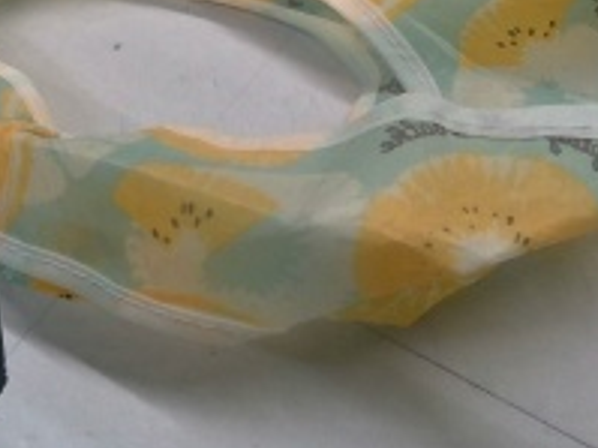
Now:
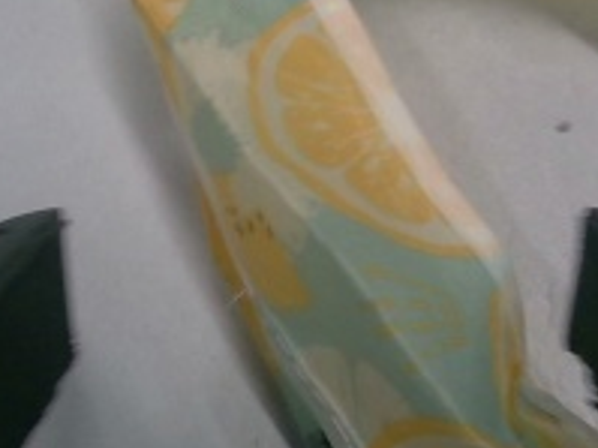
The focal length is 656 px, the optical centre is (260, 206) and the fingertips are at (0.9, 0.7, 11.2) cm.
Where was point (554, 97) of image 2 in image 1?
[110, 34]
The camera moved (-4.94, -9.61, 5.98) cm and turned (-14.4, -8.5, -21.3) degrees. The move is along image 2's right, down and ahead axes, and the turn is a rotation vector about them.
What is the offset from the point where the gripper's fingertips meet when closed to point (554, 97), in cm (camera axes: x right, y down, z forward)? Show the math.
In image 1: (110, 34)
Lens distortion: small
Corrected for the turn = (110, 34) rotated by (14.4, 8.5, 21.3) degrees = (308, -181)
Disparity in y = -181 − 97 = -278 px
Pixels from centre = -181 − 206 = -387 px
Depth = (focal length × move down − pixels from centre × move ahead) / disparity = (656 × (-9.61) − (-387) × 5.98) / (-278) = (-6304.16 − (-2314.26)) / (-278) = -3989.9 / (-278) = 14.4 cm
Right of the camera = (x − centre x) × depth / focal length = (554 − 260) × 14.4 / 656 = 6.5 cm
Down from the camera = (y − centre y) × depth / focal length = (97 − 206) × 14.4 / 656 = -2.4 cm
Offset = (right, down, depth) − fingertips = (6.5, -2.4, 14.4) − (0.9, 0.7, 11.2) = (5.6, -3.1, 3.2) cm
If I closed now, would that point be between the fingertips? no
